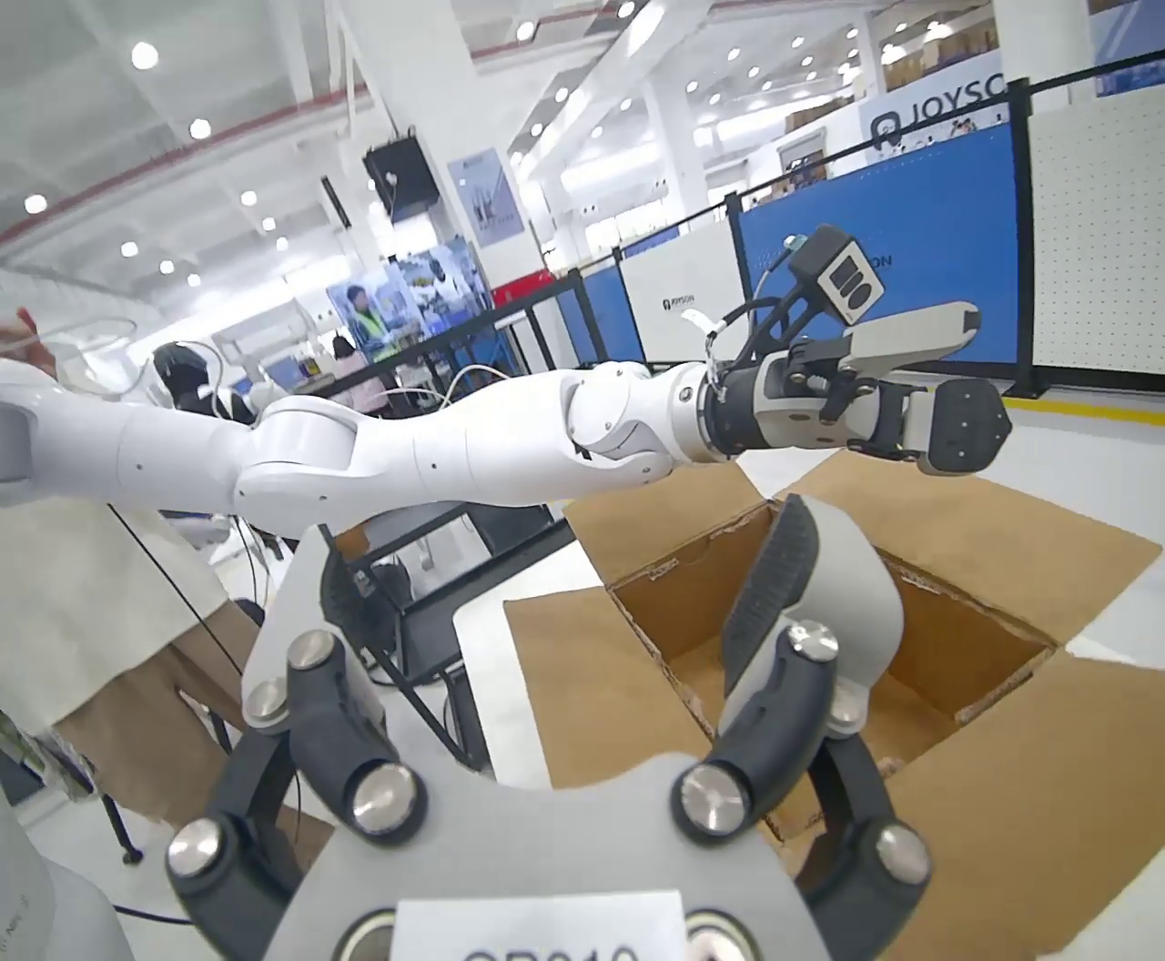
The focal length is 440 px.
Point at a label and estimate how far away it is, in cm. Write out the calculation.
Pixel: (546, 929)
Edges: (395, 925), (684, 925)
Span in the image = 684 - 395 = 289 px
True span ~ 3.5 cm
Distance = focal length * true span / span in the image = 440 * 3.5 / 289 = 5.3 cm
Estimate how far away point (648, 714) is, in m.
0.342
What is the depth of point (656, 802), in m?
0.061
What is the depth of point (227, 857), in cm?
6.2
